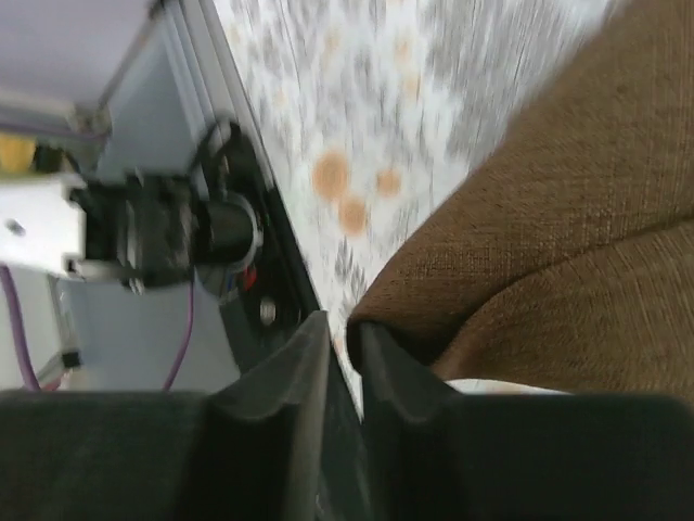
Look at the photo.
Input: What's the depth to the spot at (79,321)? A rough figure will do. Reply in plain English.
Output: Relative to the camera, the spot at (79,321) sits at a depth of 0.66m.
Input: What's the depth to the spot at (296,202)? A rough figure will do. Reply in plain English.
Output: Relative to the camera, the spot at (296,202) sits at a depth of 0.36m.
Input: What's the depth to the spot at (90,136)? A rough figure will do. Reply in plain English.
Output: Relative to the camera, the spot at (90,136) sits at a depth of 0.58m.
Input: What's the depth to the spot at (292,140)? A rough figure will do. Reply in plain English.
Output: Relative to the camera, the spot at (292,140) sits at a depth of 0.36m.
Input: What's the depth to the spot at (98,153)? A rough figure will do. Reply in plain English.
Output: Relative to the camera, the spot at (98,153) sits at a depth of 0.60m.
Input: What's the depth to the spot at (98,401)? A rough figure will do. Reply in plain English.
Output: Relative to the camera, the spot at (98,401) sits at a depth of 0.03m.
